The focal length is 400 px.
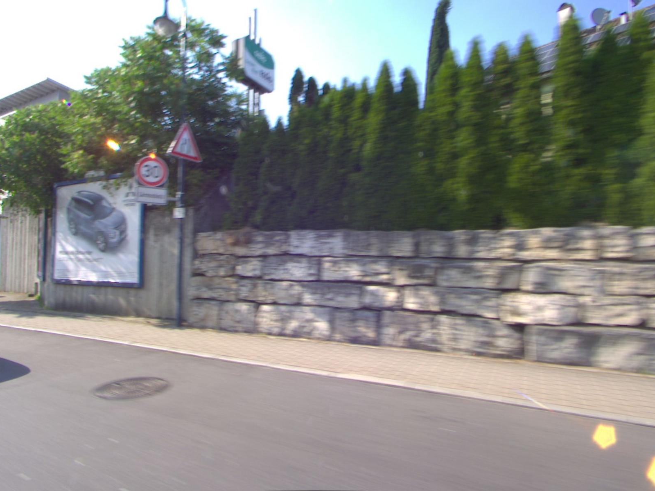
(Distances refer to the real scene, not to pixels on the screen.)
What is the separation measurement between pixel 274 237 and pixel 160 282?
3.24 meters

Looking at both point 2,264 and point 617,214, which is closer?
point 617,214

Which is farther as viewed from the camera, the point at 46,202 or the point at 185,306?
the point at 46,202

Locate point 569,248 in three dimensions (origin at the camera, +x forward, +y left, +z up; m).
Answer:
(5.95, -3.49, -0.04)

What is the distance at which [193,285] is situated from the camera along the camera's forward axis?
8.76 metres

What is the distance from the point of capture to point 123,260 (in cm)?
989

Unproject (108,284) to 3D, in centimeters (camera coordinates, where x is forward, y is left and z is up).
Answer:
(1003, 559, -96)

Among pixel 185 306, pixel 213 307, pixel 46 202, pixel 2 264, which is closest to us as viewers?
pixel 213 307

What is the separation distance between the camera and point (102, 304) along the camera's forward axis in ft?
33.7

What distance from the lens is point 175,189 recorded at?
31.0ft

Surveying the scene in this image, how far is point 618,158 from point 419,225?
2.97 metres

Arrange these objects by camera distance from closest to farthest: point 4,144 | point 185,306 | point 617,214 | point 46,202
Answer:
1. point 617,214
2. point 185,306
3. point 4,144
4. point 46,202

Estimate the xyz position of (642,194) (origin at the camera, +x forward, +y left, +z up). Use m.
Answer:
(5.83, -4.43, 0.69)

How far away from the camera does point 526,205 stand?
6398 mm

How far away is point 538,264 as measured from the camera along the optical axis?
6.17 meters

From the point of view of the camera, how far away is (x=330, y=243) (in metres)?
7.57

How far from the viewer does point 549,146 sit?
6.47 m

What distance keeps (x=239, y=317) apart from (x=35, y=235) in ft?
49.9

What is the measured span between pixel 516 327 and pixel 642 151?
3031 mm

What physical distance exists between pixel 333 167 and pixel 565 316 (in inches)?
183

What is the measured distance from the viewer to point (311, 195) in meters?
8.05

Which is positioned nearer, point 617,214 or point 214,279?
point 617,214

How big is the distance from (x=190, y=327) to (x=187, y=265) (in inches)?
57.9
